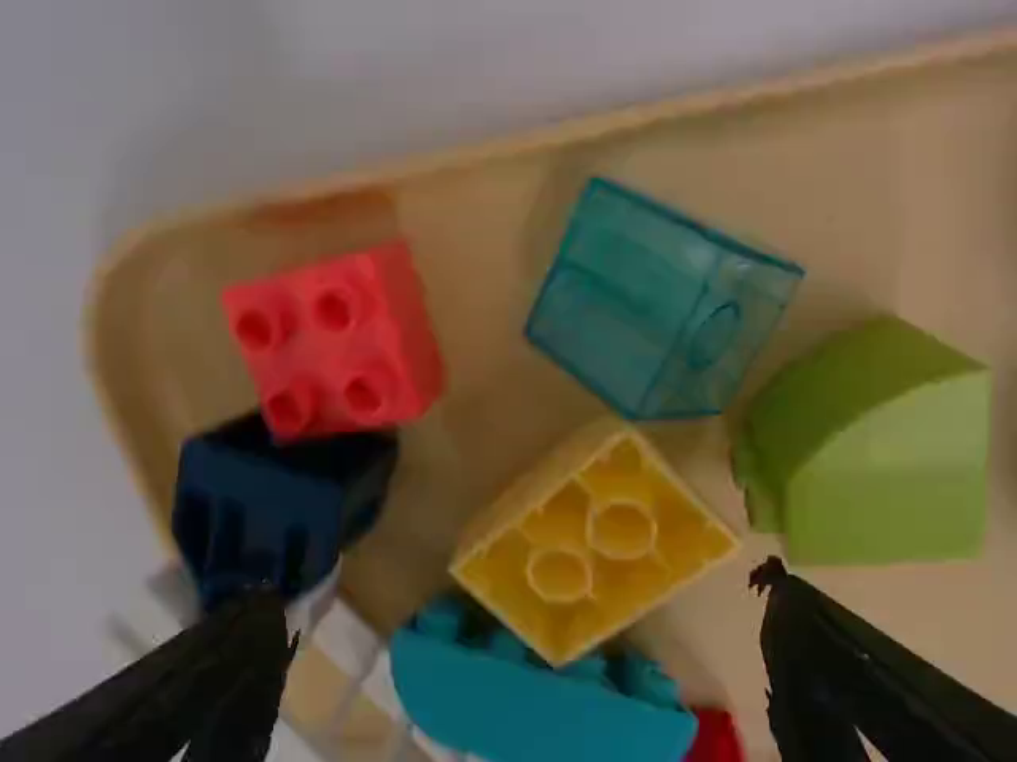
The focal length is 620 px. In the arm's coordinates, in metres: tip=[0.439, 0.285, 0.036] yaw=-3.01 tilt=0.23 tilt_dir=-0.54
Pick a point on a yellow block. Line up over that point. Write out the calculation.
Yellow block: at (596, 540)
Where the gripper would land: (551, 520)
Gap right in the picture ≈ 0.009 m
Gap up in the picture ≈ -0.002 m
Picture right, in the arm's axes = (cos(yaw), sin(yaw)) = (cos(-3.01), sin(-3.01)) = (-0.991, -0.131)
Picture up, in the arm's axes = (-sin(yaw), cos(yaw)) = (0.131, -0.991)
Move = gap right · picture right + gap up · picture up = 0.009 · (-0.991, -0.131) + (-0.002) · (0.131, -0.991) = (-0.009, 0.001) m
Target = tip + move = (0.439, 0.285) + (-0.009, 0.001) = (0.430, 0.286) m
Length of the move = √((-0.009)² + 0.001²) = 0.009 m
Lined up to begin with (within 0.02 m)? 0.009 < 0.02, so yes
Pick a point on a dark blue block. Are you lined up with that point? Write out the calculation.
Dark blue block: at (262, 508)
Where the gripper would land: (551, 520)
Gap right in the picture ≈ -0.055 m
Gap up in the picture ≈ 0.002 m
Picture right, in the arm's axes = (cos(yaw), sin(yaw)) = (cos(-3.01), sin(-3.01)) = (-0.991, -0.131)
Picture up, in the arm's axes = (-sin(yaw), cos(yaw)) = (0.131, -0.991)
Move = gap right · picture right + gap up · picture up = -0.055 · (-0.991, -0.131) + 0.002 · (0.131, -0.991) = (0.055, 0.005) m
Target = tip + move = (0.439, 0.285) + (0.055, 0.005) = (0.494, 0.290) m
Length of the move = √(0.055² + 0.005²) = 0.055 m
Lined up (within 0.02 m)? 0.055 ≥ 0.02, so no
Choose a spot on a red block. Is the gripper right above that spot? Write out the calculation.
Red block: at (337, 338)
Where the gripper would land: (551, 520)
Gap right in the picture ≈ -0.042 m
Gap up in the picture ≈ 0.034 m
Picture right, in the arm's axes = (cos(yaw), sin(yaw)) = (cos(-3.01), sin(-3.01)) = (-0.991, -0.131)
Picture up, in the arm's axes = (-sin(yaw), cos(yaw)) = (0.131, -0.991)
Move = gap right · picture right + gap up · picture up = -0.042 · (-0.991, -0.131) + 0.034 · (0.131, -0.991) = (0.046, -0.028) m
Target = tip + move = (0.439, 0.285) + (0.046, -0.028) = (0.485, 0.257) m
Length of the move = √(0.046² + (-0.028)²) = 0.054 m
Lined up (within 0.02 m)? 0.054 ≥ 0.02, so no
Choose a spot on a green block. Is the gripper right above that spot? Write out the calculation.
Green block: at (874, 446)
Where the gripper would land: (551, 520)
Gap right in the picture ≈ 0.053 m
Gap up in the picture ≈ 0.021 m
Picture right, in the arm's axes = (cos(yaw), sin(yaw)) = (cos(-3.01), sin(-3.01)) = (-0.991, -0.131)
Picture up, in the arm's axes = (-sin(yaw), cos(yaw)) = (0.131, -0.991)
Move = gap right · picture right + gap up · picture up = 0.053 · (-0.991, -0.131) + 0.021 · (0.131, -0.991) = (-0.050, -0.028) m
Target = tip + move = (0.439, 0.285) + (-0.050, -0.028) = (0.389, 0.257) m
Length of the move = √((-0.050)² + (-0.028)²) = 0.057 m
Lined up (within 0.02 m)? 0.057 ≥ 0.02, so no
